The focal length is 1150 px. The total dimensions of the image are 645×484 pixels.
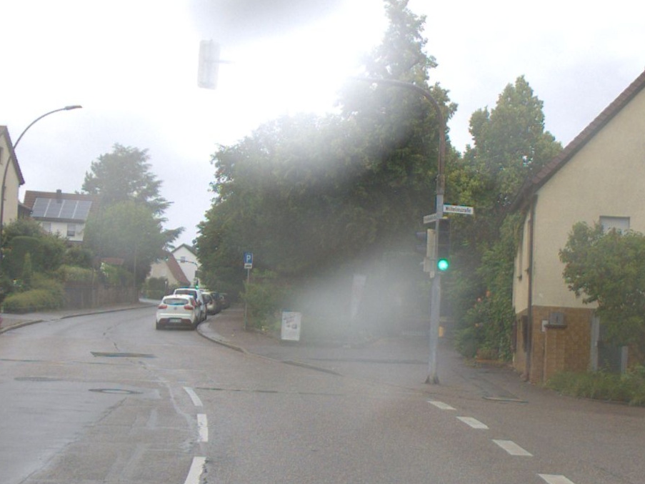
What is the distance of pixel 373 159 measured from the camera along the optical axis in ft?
141

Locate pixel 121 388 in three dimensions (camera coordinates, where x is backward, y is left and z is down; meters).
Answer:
(-18.97, 3.32, 2.30)

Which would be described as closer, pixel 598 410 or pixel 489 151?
pixel 598 410

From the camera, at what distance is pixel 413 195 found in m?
45.9

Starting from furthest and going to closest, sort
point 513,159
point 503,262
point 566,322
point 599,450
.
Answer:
point 513,159
point 503,262
point 566,322
point 599,450

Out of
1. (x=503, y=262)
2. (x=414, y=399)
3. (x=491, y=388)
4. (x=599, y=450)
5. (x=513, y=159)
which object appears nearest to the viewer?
(x=599, y=450)

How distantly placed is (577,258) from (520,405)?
4920 millimetres

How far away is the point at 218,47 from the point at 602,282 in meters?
9.24

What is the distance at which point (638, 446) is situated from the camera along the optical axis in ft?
46.9

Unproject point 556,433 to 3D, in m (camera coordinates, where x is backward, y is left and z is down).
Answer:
(-15.45, -3.17, 2.46)

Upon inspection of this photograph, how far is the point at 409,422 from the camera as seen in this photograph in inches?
623

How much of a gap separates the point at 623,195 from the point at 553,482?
56.4ft

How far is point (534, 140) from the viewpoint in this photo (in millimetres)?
61500

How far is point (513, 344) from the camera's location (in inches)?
1240

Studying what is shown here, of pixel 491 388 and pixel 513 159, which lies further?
pixel 513 159

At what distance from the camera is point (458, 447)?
43.5ft

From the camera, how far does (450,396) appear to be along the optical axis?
844 inches

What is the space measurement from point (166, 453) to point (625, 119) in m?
18.3

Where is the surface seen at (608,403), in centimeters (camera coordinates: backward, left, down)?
(-2199, -551, 296)

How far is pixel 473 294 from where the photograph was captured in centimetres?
4370

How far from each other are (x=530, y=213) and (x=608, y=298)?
19.8 ft

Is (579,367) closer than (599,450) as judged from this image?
No

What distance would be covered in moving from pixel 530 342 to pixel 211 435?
15.2 meters
